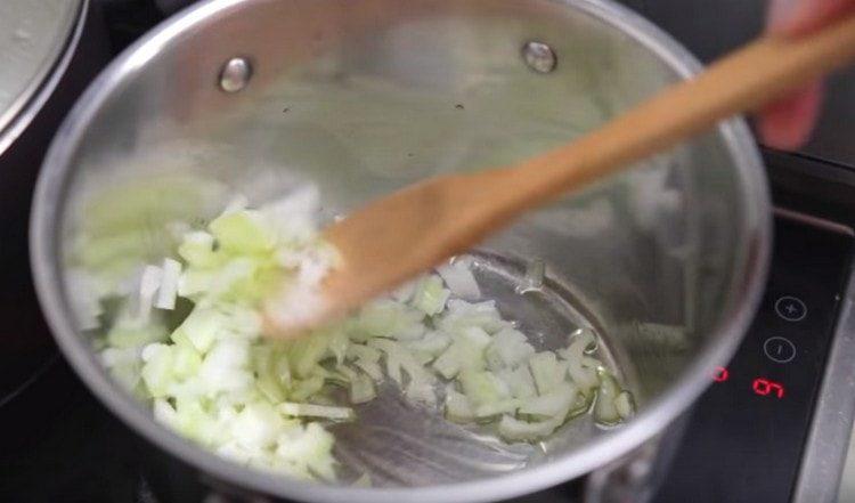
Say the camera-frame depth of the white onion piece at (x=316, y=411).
~45.9cm.

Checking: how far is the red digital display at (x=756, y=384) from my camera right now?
~44.3cm.

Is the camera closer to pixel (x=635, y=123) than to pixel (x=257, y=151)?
Yes.

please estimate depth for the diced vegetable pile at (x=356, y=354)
~47.7cm.

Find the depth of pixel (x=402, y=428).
~46.3cm.

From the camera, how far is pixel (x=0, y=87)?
~40.2cm.

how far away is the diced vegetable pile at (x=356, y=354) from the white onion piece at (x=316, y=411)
~2.5cm.

